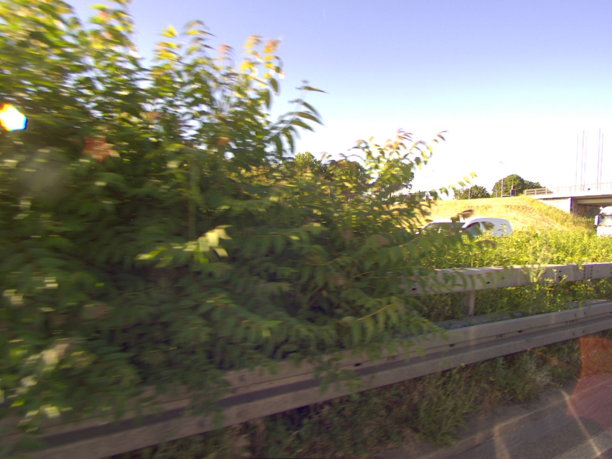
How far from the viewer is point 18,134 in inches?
64.8

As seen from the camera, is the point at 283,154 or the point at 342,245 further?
the point at 342,245

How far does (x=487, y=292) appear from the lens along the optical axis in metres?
4.12

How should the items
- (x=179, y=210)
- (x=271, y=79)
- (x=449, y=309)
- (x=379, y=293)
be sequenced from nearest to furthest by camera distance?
(x=271, y=79)
(x=179, y=210)
(x=379, y=293)
(x=449, y=309)

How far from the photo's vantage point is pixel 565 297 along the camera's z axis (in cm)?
456

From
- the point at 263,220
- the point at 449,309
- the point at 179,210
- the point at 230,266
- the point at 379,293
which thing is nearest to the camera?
the point at 230,266

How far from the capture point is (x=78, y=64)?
1.80 meters

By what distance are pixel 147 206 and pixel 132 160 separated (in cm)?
24

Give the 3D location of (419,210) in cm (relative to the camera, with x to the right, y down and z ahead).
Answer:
(69, -11, 232)

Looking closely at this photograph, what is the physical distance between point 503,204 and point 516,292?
64777mm

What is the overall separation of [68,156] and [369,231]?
1.73 meters

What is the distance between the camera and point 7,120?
63.8 inches

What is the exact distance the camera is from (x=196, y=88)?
1.96 meters

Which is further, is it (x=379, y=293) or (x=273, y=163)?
(x=379, y=293)

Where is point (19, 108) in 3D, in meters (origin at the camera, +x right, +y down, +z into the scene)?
(-1.29, -0.52, 1.65)

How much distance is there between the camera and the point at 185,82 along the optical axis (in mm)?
1998

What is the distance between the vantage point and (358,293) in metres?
2.25

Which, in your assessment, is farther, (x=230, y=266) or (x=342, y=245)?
(x=342, y=245)

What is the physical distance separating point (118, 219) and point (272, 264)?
82 centimetres

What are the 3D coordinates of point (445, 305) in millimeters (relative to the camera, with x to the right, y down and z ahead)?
(1259, 667, 3471)

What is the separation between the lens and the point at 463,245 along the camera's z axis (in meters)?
2.18

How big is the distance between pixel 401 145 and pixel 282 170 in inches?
34.4

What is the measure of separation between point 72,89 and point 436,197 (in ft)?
7.04
